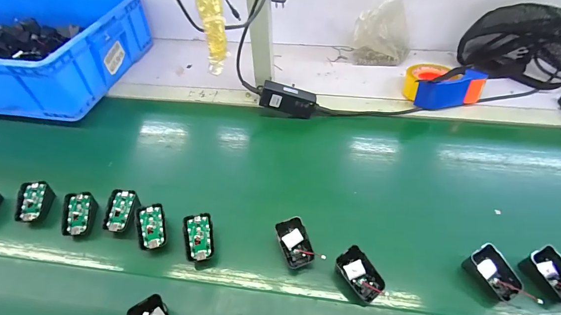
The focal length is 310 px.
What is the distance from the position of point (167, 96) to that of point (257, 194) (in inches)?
13.57

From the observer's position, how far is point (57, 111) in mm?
662

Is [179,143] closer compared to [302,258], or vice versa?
[302,258]

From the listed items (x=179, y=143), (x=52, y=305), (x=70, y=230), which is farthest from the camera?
(x=179, y=143)

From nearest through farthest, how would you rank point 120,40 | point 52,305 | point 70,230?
point 52,305 < point 70,230 < point 120,40

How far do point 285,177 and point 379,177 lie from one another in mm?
180

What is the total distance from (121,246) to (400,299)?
43.1cm

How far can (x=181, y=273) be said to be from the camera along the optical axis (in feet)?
1.498

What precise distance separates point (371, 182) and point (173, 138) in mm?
412

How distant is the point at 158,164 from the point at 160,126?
0.336 ft

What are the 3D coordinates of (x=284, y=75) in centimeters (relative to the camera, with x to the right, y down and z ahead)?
(0.9, -20.7, 78.1)

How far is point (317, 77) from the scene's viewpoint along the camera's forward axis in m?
0.780

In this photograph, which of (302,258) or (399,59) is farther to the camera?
(399,59)

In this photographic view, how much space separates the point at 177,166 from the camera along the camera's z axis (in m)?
0.604

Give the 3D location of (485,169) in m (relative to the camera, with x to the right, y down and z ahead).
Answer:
(0.375, 0.022, 0.565)

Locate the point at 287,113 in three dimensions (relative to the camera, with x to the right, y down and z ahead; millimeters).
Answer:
(16, -96, 667)

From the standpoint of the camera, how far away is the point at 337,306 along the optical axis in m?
0.409

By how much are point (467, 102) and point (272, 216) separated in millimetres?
494

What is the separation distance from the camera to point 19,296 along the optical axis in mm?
436

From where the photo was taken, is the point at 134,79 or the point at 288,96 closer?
the point at 288,96

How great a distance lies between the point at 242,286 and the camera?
443 millimetres

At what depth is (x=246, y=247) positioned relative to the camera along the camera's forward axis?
50.9 centimetres

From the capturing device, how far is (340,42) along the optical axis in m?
0.908
